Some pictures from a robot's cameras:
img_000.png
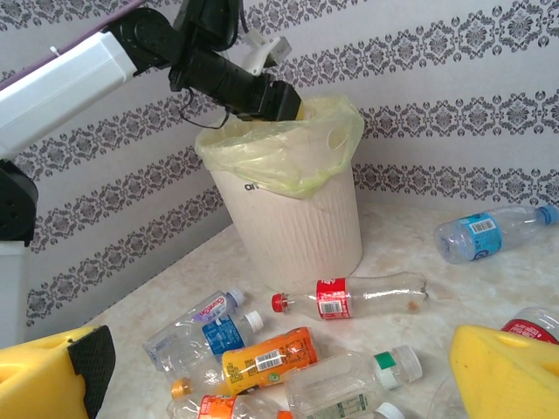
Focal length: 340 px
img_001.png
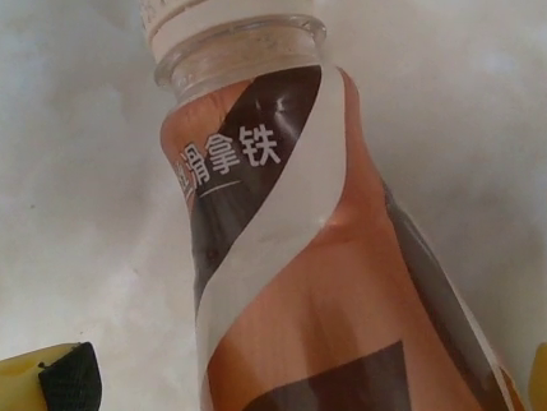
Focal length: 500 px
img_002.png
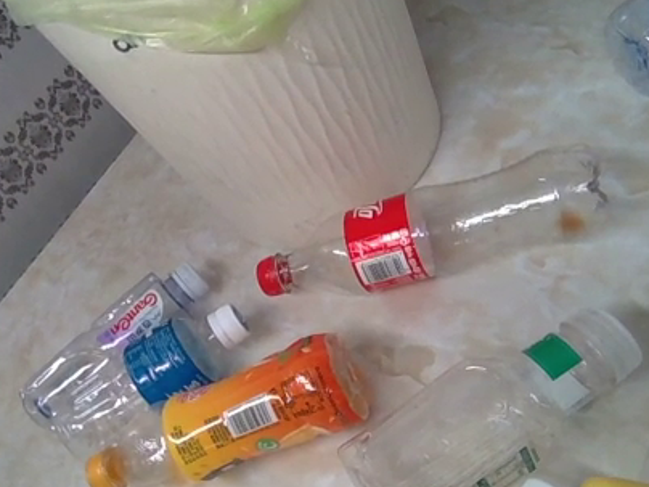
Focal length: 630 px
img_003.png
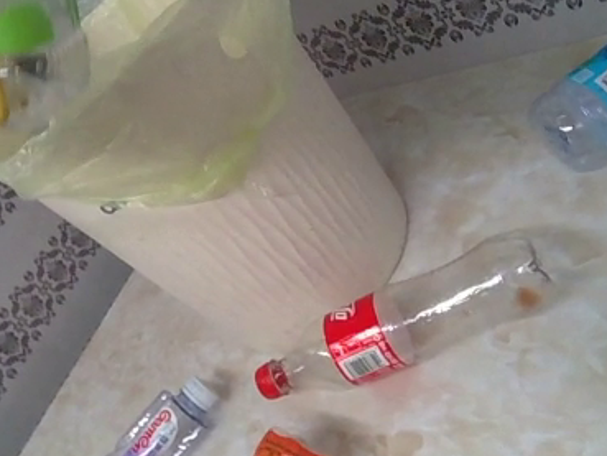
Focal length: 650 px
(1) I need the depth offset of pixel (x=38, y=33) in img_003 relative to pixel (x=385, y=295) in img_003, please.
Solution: -0.303 m.
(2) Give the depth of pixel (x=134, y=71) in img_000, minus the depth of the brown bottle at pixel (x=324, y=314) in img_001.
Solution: 0.326 m.
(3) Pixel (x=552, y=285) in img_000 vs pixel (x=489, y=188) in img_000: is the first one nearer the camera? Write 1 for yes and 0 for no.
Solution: 1
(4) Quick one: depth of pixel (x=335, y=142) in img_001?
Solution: 0.075 m.
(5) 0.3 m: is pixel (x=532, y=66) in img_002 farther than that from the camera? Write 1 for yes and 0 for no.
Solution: 1
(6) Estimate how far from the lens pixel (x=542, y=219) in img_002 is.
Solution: 0.423 m.
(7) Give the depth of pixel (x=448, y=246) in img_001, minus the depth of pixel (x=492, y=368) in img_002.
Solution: -0.233 m.
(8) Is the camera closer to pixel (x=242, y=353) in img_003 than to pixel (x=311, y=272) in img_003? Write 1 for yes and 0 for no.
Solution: 0
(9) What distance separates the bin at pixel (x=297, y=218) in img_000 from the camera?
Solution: 0.534 m.
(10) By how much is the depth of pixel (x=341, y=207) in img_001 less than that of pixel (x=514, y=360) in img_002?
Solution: 0.276 m.
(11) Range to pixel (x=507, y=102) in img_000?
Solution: 0.569 m.
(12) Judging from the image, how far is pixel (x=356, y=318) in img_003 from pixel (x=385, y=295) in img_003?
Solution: 0.029 m.
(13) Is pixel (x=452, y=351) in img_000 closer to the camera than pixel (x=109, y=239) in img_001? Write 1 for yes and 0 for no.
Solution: 1
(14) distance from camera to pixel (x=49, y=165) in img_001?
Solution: 0.127 m.
